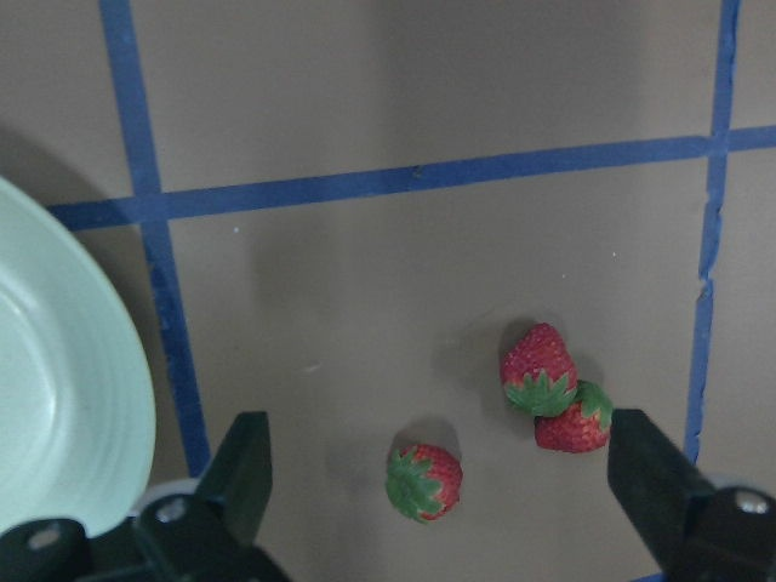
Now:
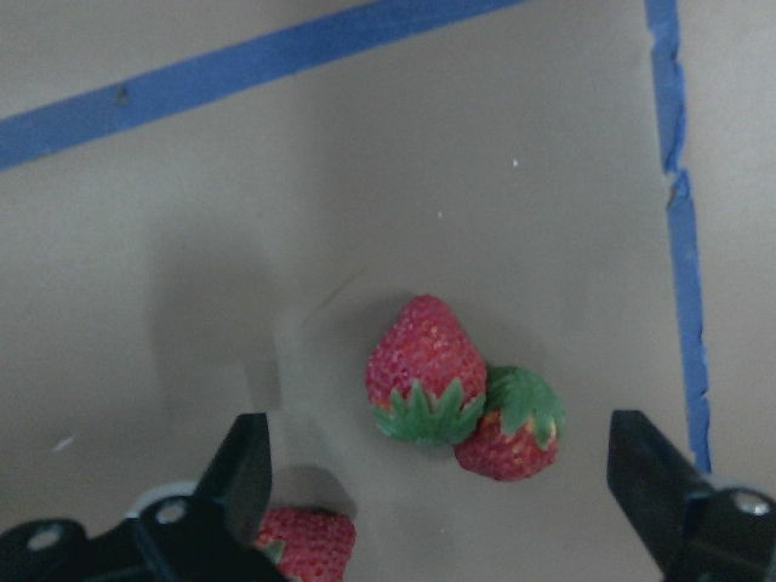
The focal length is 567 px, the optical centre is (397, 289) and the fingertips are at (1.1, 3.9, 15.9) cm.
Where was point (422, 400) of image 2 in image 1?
[544, 382]
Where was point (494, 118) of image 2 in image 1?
[607, 226]
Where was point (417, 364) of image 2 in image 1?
[543, 360]
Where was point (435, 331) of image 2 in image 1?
[554, 344]
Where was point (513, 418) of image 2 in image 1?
[589, 408]
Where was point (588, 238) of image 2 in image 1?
[646, 310]
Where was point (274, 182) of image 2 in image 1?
[480, 237]
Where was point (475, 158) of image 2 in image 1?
[591, 247]
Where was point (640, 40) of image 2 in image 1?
[700, 197]
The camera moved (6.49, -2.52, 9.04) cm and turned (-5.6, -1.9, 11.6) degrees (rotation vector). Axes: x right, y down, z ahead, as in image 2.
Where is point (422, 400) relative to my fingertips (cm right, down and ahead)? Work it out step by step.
In image 1: (544, 382)
Lens distortion: small
With the camera's turn undone = (544, 382) rotated by (5.6, 1.9, -11.6) degrees = (573, 294)
Parallax in x = 573 − 422 = 151 px
Pixels from centre = 573 − 397 = 176 px
Depth = (focal length × move right − pixels from centre × move ahead) / parallax = (567 × 6.49 − 176 × 9.04) / 151 = (3679.83 − 1591.04) / 151 = 2088.79 / 151 = 13.8 cm
Right of the camera = (x − centre x) × depth / focal length = (422 − 397) × 13.8 / 567 = 0.6 cm
Down from the camera = (y − centre y) × depth / focal length = (400 − 289) × 13.8 / 567 = 2.7 cm
From the fingertips = (right, down, depth) − fingertips = (0.6, 2.7, 13.8) − (1.1, 3.9, 15.9) = (-0.5, -1.2, -2.1) cm
Would the fingertips close on that exact spot? maybe
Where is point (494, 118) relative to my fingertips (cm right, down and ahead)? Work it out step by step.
In image 1: (607, 226)
Lens distortion: small
With the camera's turn undone = (607, 226) rotated by (5.6, 1.9, -11.6) degrees = (610, 124)
Parallax in x = 610 − 494 = 116 px
Pixels from centre = 610 − 397 = 213 px
Depth = (focal length × move right − pixels from centre × move ahead) / parallax = (567 × 6.49 − 213 × 9.04) / 116 = (3679.83 − 1925.52) / 116 = 1754.31 / 116 = 15.1 cm
Right of the camera = (x − centre x) × depth / focal length = (494 − 397) × 15.1 / 567 = 2.6 cm
Down from the camera = (y − centre y) × depth / focal length = (118 − 289) × 15.1 / 567 = -4.6 cm
From the fingertips = (right, down, depth) − fingertips = (2.6, -4.6, 15.1) − (1.1, 3.9, 15.9) = (1.5, -8.5, -0.8) cm
Would the fingertips close on that exact spot? no
